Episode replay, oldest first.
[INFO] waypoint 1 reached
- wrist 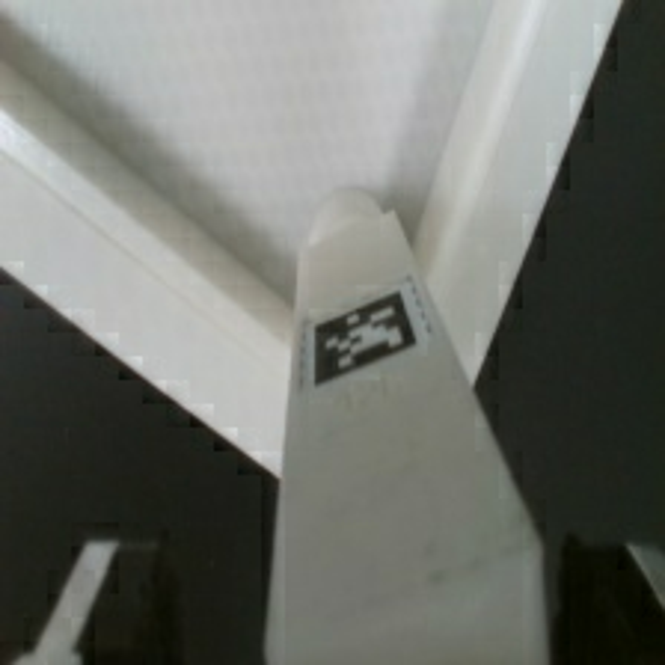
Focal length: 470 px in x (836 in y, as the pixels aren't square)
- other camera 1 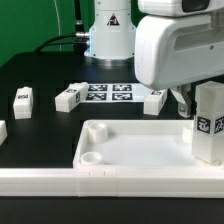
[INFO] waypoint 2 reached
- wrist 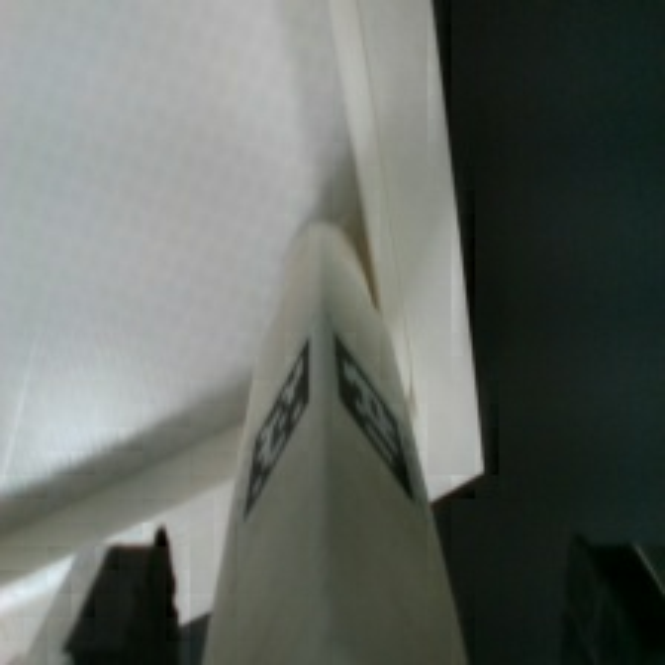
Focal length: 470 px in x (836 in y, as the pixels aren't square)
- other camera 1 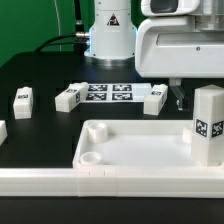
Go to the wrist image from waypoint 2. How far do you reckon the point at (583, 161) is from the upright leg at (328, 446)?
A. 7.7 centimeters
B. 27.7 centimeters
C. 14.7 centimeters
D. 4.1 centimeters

C. 14.7 centimeters

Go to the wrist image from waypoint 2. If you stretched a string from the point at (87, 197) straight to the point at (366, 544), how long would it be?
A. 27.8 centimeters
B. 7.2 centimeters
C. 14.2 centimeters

C. 14.2 centimeters

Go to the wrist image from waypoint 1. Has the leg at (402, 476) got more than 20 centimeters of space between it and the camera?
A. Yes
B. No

B. No

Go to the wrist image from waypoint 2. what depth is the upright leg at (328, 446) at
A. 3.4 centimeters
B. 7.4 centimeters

B. 7.4 centimeters

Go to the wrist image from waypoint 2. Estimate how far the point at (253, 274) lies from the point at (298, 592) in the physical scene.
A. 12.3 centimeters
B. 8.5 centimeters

A. 12.3 centimeters

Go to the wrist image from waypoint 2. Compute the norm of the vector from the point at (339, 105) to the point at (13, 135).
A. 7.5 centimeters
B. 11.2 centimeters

B. 11.2 centimeters

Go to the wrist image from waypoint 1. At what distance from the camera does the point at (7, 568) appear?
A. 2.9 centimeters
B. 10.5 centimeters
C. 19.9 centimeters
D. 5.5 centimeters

C. 19.9 centimeters

